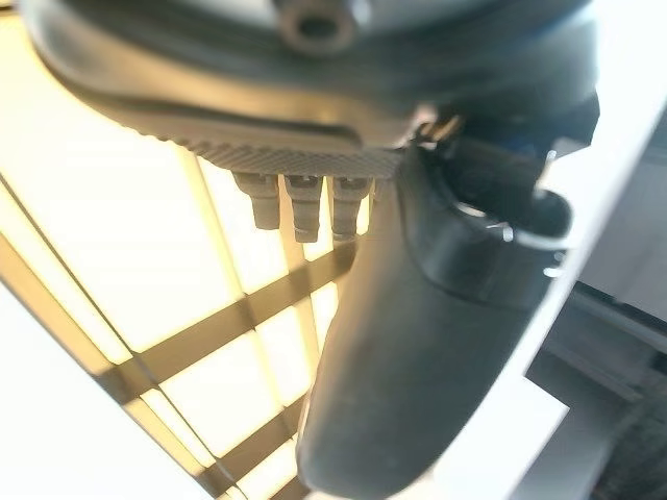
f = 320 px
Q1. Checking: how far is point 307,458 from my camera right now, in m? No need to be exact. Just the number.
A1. 0.08

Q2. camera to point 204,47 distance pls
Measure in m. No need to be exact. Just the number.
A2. 0.04

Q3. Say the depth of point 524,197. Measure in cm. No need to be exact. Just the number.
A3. 5

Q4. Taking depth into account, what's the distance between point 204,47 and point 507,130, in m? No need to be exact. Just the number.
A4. 0.05

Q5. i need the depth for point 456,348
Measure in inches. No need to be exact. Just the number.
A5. 2

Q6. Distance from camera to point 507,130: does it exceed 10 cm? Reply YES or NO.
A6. NO.

